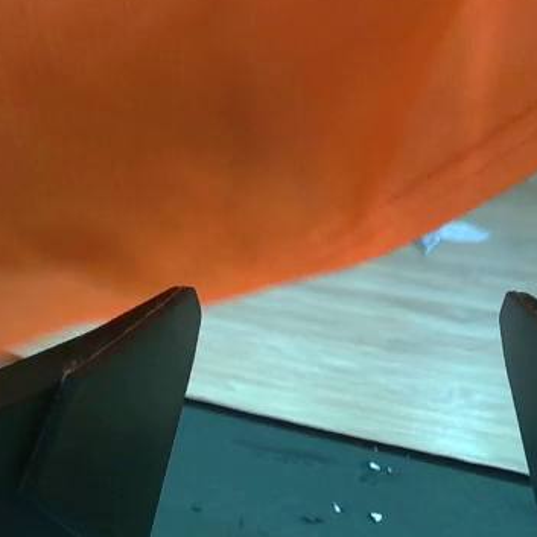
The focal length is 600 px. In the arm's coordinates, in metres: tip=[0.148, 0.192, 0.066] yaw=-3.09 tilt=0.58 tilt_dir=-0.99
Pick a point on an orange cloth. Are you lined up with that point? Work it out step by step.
Orange cloth: pixel (230, 81)
Spot straight below the gripper: (398, 231)
Offset right in the image ≈ -0.051 m
Offset up in the image ≈ 0.048 m
Image right, in the arm's axes = (cos(yaw), sin(yaw)) = (cos(-3.09), sin(-3.09)) = (-0.999, -0.052)
Image up, in the arm's axes = (-sin(yaw), cos(yaw)) = (0.052, -0.999)
Move = offset right × image right + offset up × image up = -0.051 × (-0.999, -0.052) + 0.048 × (0.052, -0.999) = (0.053, -0.045) m
Target = tip + move = (0.148, 0.192) + (0.053, -0.045) = (0.201, 0.147) m
Length of the move = √(0.053² + (-0.045)²) = 0.070 m
Lined up (within 0.02 m)? 0.070 ≥ 0.02, so no
